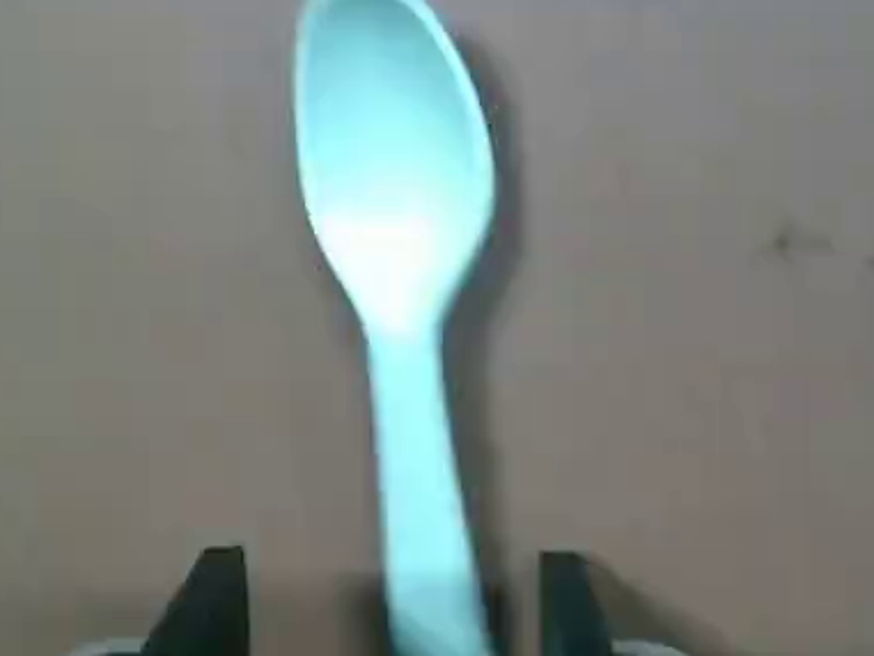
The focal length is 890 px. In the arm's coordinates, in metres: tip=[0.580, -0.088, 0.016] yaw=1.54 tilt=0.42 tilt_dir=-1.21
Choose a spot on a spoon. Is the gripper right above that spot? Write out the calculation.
Spoon: pixel (395, 191)
Spot straight below the gripper: (397, 585)
Error right in the picture ≈ 0.001 m
Error up in the picture ≈ 0.069 m
Picture right, in the arm's axes = (cos(yaw), sin(yaw)) = (cos(1.54), sin(1.54)) = (0.031, 1.000)
Picture up, in the arm's axes = (-sin(yaw), cos(yaw)) = (-1.000, 0.031)
Move = error right × picture right + error up × picture up = 0.001 × (0.031, 1.000) + 0.069 × (-1.000, 0.031) = (-0.069, 0.003) m
Target = tip + move = (0.580, -0.088) + (-0.069, 0.003) = (0.511, -0.085) m
Length of the move = √((-0.069)² + 0.003²) = 0.069 m
Lined up (within 0.02 m)? 0.069 ≥ 0.02, so no
